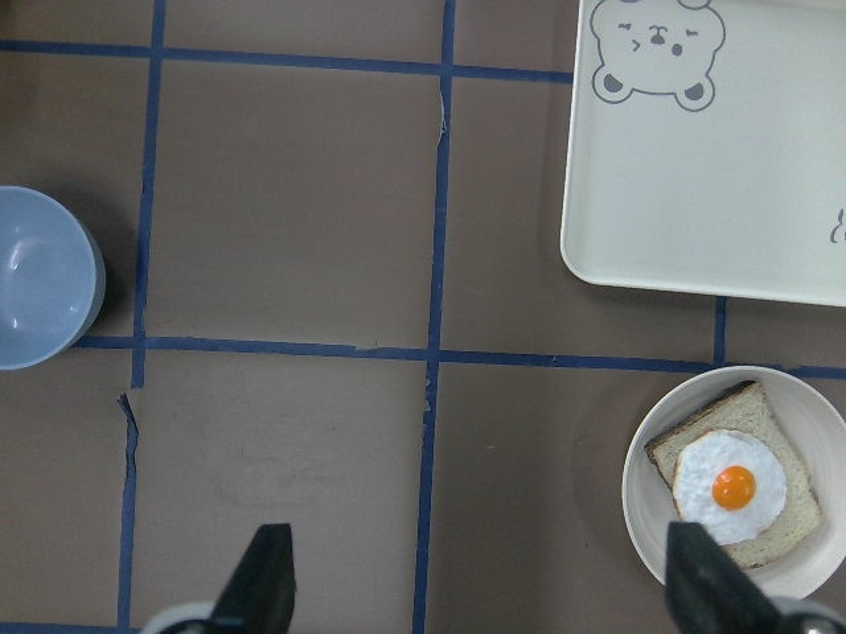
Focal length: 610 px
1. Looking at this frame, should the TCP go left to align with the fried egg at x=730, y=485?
no
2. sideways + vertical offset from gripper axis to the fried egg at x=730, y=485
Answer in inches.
Aligning the claw with the fried egg at x=730, y=485 in the gripper frame takes 8.8 in right and 4.3 in down.
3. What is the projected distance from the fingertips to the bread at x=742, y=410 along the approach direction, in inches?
Measured along the approach axis, the fingertips are short of the bread at x=742, y=410 by 13.0 in.
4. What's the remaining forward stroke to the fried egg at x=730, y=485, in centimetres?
Moving straight along its axis, the tool tip reaches the level of the fried egg at x=730, y=485 after 31.0 cm.
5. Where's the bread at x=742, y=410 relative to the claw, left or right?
Horizontally, the bread at x=742, y=410 is offset from the gripper to the right.
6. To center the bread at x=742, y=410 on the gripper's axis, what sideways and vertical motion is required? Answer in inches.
In the gripper's own frame, pointing the fingers straight at the bread at x=742, y=410 calls for a shift of 9.4 in right and 2.1 in down.
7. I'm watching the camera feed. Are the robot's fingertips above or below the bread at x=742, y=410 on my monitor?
The robot's fingertips appear below the bread at x=742, y=410 in the picture.
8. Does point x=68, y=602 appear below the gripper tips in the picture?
Yes.
